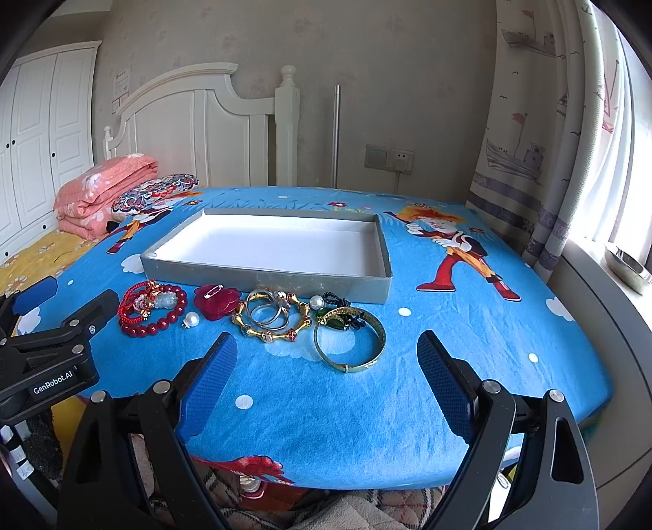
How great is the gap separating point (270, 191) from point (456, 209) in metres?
0.46

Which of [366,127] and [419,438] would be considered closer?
[419,438]

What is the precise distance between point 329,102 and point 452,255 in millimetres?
752

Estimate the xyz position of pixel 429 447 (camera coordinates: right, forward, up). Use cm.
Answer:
(6.5, 12.1, -11.4)

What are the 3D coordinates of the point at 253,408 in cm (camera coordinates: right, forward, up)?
(-5.0, 14.5, -9.4)

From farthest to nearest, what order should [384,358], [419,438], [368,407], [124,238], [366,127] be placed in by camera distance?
[366,127]
[124,238]
[384,358]
[368,407]
[419,438]

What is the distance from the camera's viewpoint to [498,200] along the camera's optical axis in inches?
19.80

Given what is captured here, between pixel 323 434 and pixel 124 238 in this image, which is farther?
pixel 124 238

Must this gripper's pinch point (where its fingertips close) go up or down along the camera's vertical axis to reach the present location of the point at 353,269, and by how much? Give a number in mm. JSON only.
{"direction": "up", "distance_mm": 36}

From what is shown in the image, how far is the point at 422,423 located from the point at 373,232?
28.2 centimetres

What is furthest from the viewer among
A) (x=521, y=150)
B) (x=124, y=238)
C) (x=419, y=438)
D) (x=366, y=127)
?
(x=366, y=127)

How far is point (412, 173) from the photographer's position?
32.52 inches

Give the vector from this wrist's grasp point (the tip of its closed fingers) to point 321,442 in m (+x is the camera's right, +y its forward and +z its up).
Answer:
(-0.005, -0.001, -0.070)

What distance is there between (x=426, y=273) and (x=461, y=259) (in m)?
0.09

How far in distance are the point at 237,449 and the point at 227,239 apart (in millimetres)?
288

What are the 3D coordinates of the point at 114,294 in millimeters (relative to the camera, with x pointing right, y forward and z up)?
(-143, 123, -17)

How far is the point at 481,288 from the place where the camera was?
272 millimetres

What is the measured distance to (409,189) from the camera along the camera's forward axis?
85.8cm

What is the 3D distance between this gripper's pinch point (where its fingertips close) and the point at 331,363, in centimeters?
6.0

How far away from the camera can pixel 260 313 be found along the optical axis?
8.95 inches

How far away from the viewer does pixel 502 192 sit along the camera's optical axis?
0.49 m

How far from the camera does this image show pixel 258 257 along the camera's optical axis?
1.016 feet

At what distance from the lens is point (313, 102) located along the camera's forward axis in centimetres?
78.7

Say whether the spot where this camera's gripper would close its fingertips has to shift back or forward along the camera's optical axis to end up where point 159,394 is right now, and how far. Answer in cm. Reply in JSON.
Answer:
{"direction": "back", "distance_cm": 6.9}

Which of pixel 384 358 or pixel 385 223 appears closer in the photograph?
pixel 384 358

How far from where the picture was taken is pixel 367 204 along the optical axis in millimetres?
517

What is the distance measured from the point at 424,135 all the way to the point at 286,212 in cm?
66.4
